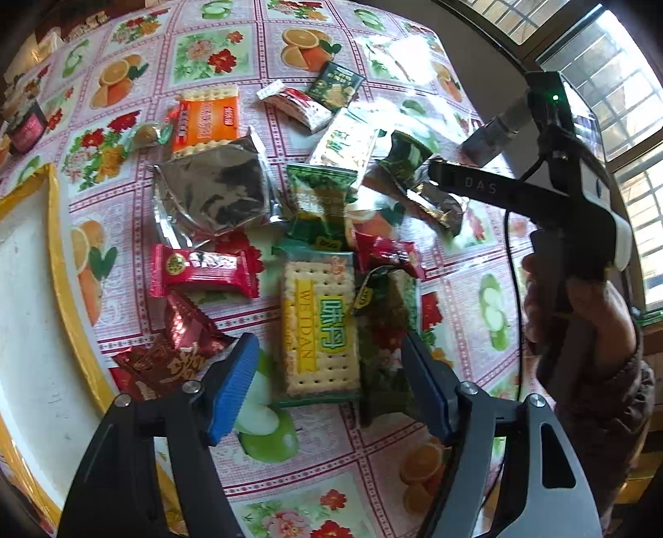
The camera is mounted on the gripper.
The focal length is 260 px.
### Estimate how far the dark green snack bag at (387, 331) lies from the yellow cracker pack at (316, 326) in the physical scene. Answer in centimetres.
6.2 centimetres

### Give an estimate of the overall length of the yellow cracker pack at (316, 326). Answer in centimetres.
9.2 centimetres

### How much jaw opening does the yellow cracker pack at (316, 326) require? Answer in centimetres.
4.7 centimetres

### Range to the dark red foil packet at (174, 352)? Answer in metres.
0.110 metres

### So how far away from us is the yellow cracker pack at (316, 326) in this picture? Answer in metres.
0.153 metres

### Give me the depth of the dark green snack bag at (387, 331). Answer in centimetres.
18.6 centimetres

